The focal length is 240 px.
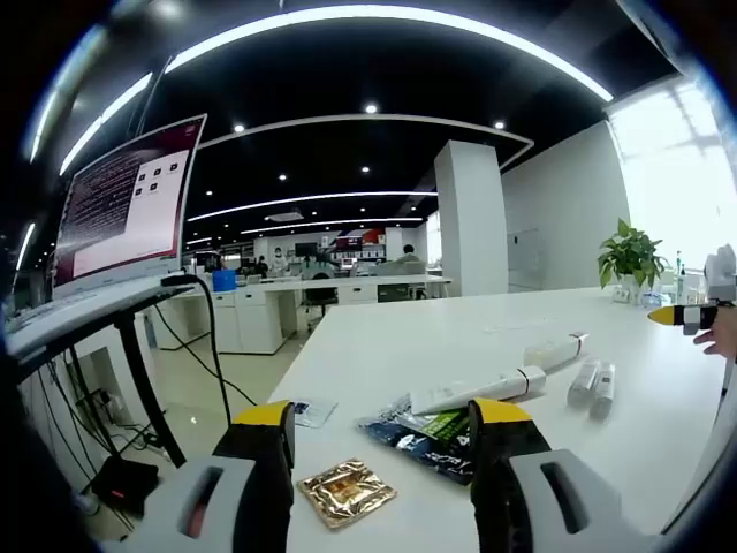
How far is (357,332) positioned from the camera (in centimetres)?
65.5

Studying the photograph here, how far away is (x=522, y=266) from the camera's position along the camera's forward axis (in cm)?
309.5

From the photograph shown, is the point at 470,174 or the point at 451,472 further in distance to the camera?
the point at 470,174

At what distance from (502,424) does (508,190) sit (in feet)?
13.893

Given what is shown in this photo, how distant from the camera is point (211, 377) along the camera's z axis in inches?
71.06

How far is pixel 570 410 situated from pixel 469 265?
2.689 metres

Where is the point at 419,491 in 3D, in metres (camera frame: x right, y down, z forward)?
(0.033, 0.163, 0.147)

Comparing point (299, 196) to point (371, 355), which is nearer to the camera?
point (371, 355)

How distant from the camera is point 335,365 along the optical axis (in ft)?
1.416

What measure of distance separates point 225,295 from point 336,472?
8.786 ft

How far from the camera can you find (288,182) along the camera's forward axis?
408.8 cm

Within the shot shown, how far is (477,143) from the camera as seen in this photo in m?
2.736

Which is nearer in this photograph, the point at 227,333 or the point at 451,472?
the point at 451,472

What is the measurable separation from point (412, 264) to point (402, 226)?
151.8cm

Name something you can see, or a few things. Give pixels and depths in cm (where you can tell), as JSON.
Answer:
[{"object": "dark blue-green sachet", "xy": [428, 436], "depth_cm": 21.7}, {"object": "gold foil sachet", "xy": [346, 492], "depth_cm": 14.8}, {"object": "potted plant", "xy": [630, 259]}, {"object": "long white tube", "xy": [478, 392], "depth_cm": 26.6}]

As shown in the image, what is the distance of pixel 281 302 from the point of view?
2.843 meters

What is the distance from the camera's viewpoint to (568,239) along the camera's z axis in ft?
7.264

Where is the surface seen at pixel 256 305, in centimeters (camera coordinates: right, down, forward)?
(-130.5, 15.1, 234.8)
